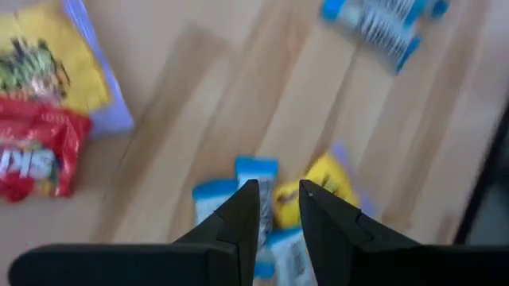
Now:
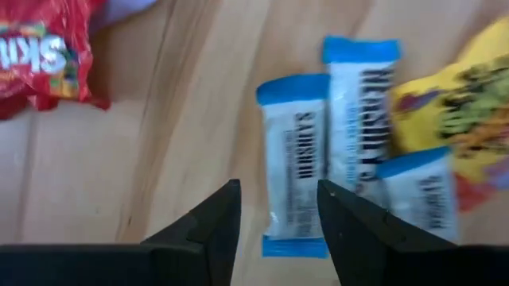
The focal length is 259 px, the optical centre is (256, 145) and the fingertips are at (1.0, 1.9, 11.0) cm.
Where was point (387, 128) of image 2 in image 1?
[271, 213]
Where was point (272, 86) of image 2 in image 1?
[203, 186]
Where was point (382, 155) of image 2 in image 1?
[269, 229]
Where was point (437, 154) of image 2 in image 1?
[299, 229]
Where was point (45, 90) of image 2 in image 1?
[29, 187]
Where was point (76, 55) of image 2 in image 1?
[64, 163]
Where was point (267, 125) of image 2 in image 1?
[198, 212]
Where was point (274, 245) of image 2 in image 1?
out of view
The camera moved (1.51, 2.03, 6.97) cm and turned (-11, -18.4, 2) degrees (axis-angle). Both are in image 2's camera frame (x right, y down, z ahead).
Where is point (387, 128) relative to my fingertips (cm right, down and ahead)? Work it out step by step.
Same point in image 1: (271, 213)
Lens distortion: small
Corrected for the turn = (271, 213) rotated by (11, 18.4, -2) degrees = (359, 162)
Parallax in y = 162 - 128 = 34 px
Pixels from centre = 162 - 145 = 17 px
Depth = (focal length × move down - pixels from centre × move ahead) / parallax = (259 × 2.03 - 17 × 6.97) / 34 = (525.77 - 118.49) / 34 = 407.28 / 34 = 12.0 cm
Right of the camera = (x - centre x) × depth / focal length = (387 - 256) × 12.0 / 259 = 6.1 cm
Down from the camera = (y - centre y) × depth / focal length = (128 - 145) × 12.0 / 259 = -0.8 cm
Offset = (right, down, depth) - fingertips = (6.1, -0.8, 12.0) - (1.0, 1.9, 11.0) = (5.1, -2.7, 1.0) cm
Would closing now pinch that exact spot? no
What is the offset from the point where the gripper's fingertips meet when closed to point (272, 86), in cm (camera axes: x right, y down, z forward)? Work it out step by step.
Same point in image 1: (203, 186)
Lens distortion: small
Corrected for the turn = (203, 186) rotated by (11, 18.4, -2) degrees = (288, 136)
Parallax in y = 136 - 86 = 50 px
Pixels from centre = 136 - 145 = -9 px
Depth = (focal length × move down - pixels from centre × move ahead) / parallax = (259 × 2.03 - (-9) × 6.97) / 50 = (525.77 - (-62.73)) / 50 = 588.5 / 50 = 11.8 cm
Right of the camera = (x - centre x) × depth / focal length = (272 - 256) × 11.8 / 259 = 0.7 cm
Down from the camera = (y - centre y) × depth / focal length = (86 - 145) × 11.8 / 259 = -2.7 cm
Offset = (right, down, depth) - fingertips = (0.7, -2.7, 11.8) - (1.0, 1.9, 11.0) = (-0.3, -4.6, 0.8) cm
Would closing now pinch that exact spot? no
